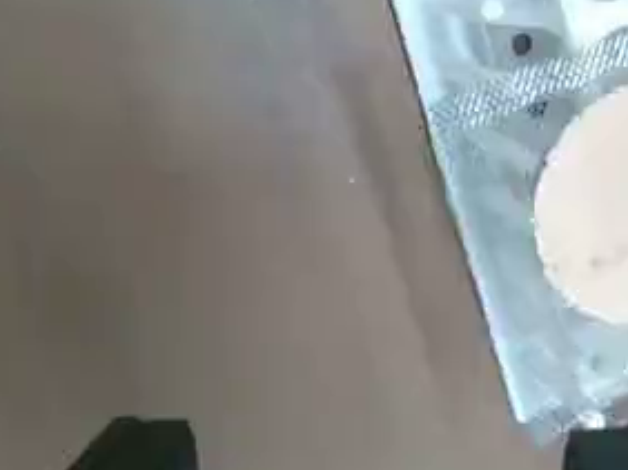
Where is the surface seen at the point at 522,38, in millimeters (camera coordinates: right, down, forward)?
(88, -83, 353)

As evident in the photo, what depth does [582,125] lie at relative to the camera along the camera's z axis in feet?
0.869

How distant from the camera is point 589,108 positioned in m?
0.263

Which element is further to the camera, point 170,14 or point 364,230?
point 364,230

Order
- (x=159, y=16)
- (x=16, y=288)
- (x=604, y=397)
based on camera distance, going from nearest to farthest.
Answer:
(x=604, y=397) → (x=159, y=16) → (x=16, y=288)

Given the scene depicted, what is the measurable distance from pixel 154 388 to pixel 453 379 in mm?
131

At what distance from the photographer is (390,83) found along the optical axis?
355 mm

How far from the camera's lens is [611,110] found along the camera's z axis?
0.866 ft

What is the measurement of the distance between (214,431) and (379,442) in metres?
0.074

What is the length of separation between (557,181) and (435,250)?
114 mm

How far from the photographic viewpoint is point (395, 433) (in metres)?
0.400

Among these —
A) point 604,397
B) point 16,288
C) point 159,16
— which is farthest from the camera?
point 16,288

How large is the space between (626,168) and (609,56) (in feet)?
0.122

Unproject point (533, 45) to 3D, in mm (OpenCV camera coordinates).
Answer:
(93, -81, 355)

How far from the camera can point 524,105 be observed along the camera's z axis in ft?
0.881

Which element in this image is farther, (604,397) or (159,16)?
(159,16)

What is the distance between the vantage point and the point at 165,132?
349mm

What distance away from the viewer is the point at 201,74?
0.345 m

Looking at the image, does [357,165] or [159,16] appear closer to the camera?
[159,16]

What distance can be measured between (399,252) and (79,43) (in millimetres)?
154

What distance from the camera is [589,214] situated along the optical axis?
273mm

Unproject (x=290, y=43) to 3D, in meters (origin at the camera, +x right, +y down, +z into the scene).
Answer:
(-0.009, -0.077, 0.345)

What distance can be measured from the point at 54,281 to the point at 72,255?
1.3 cm
